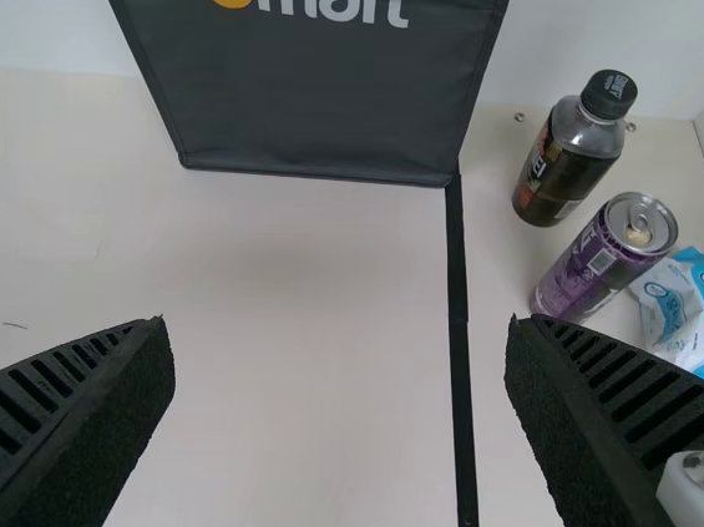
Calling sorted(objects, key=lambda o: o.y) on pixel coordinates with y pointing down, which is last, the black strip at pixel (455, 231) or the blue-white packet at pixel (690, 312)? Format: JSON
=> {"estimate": "the blue-white packet"}
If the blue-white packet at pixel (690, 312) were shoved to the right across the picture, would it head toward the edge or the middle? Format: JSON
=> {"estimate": "the edge"}
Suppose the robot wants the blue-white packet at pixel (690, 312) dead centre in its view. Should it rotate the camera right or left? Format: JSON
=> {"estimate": "right"}
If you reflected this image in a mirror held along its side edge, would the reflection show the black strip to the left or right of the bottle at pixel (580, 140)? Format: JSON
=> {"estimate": "right"}
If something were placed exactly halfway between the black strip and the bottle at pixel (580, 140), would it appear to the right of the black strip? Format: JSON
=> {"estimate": "yes"}
